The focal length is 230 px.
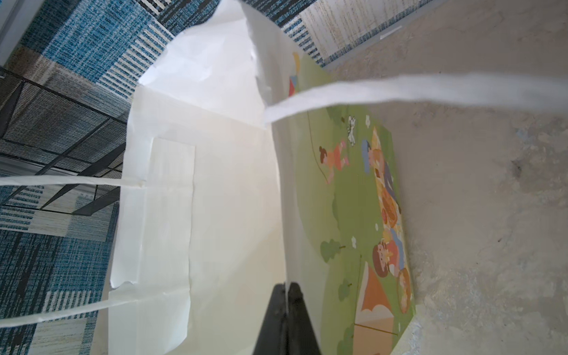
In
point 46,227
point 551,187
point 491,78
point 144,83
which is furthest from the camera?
point 46,227

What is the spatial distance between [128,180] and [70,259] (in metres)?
0.782

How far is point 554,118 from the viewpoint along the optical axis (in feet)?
0.870

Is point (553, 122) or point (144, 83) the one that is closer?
point (144, 83)

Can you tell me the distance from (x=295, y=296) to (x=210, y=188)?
15.8 cm

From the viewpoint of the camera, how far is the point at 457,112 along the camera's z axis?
1.055ft

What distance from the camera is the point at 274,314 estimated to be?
0.078 metres

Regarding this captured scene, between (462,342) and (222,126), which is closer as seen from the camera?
(222,126)

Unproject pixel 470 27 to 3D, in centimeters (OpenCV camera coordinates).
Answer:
(28.9, -21.6, 34.6)

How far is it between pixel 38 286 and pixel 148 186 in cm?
77.1

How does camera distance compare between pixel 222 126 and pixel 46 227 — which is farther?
pixel 46 227

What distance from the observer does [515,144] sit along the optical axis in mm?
277

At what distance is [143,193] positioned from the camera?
0.644ft

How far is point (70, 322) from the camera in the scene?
0.682 meters

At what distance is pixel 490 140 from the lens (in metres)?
0.291

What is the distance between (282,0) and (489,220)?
0.435 m

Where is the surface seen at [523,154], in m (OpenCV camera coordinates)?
(0.284, -0.026, 0.270)

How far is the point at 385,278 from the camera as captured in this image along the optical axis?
0.648 feet

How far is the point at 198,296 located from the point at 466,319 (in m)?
0.285

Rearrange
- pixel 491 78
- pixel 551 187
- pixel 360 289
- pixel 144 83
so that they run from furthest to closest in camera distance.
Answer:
pixel 491 78 > pixel 551 187 > pixel 144 83 > pixel 360 289

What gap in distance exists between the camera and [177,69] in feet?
0.567

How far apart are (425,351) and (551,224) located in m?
0.185

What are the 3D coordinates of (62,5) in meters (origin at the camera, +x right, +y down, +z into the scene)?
(-0.355, -0.258, 0.362)
